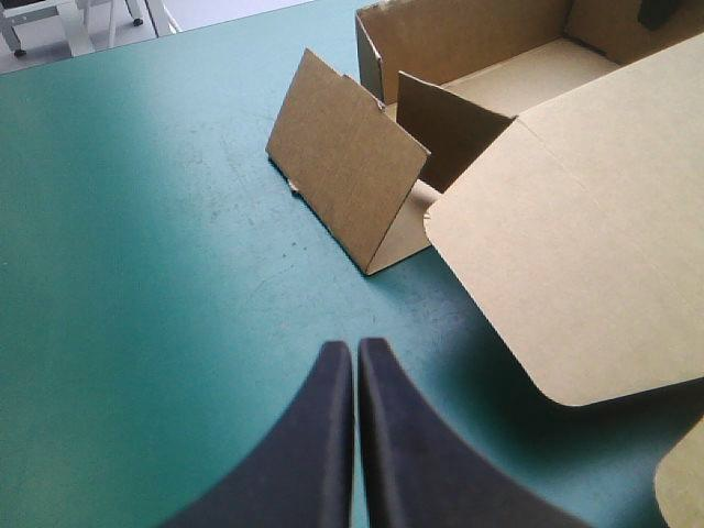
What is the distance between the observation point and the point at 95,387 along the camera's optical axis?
1.134 feet

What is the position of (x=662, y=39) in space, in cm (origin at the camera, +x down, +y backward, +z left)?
(-18.8, -52.1, -29.8)

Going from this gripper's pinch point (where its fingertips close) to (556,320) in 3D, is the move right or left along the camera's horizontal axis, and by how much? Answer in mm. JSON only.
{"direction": "right", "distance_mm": 95}

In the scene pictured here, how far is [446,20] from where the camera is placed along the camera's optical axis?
0.520 m

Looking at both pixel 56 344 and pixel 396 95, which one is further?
pixel 396 95

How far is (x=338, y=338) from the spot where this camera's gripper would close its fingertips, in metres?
0.239

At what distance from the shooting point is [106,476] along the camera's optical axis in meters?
0.305

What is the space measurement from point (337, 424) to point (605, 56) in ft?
1.996

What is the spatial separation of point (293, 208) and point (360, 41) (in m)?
0.165

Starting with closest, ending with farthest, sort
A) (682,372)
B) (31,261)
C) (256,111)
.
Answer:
1. (682,372)
2. (31,261)
3. (256,111)

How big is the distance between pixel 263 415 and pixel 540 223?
0.191 m

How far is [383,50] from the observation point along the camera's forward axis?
1.659 feet

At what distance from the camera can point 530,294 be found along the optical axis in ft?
0.861

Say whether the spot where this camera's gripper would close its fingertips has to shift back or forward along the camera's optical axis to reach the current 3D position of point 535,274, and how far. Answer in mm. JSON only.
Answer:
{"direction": "forward", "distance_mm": 145}

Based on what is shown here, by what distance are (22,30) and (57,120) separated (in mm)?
2686

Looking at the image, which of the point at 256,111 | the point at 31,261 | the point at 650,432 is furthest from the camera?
the point at 256,111

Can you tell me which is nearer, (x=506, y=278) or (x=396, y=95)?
(x=506, y=278)

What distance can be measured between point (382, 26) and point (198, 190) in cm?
22.0

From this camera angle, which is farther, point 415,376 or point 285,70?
point 285,70

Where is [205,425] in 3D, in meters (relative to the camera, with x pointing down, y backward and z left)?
(0.111, -0.321, 0.084)

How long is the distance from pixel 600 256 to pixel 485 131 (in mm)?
141

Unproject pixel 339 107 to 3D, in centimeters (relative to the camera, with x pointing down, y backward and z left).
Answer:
(-10.2, -42.6, 0.7)

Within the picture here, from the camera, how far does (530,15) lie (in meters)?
0.570

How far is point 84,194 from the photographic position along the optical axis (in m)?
0.486

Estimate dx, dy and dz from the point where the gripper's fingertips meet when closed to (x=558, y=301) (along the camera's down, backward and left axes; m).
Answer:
(-0.001, -0.136, -0.097)

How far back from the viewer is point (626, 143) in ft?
0.900

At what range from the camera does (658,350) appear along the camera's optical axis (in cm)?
23.4
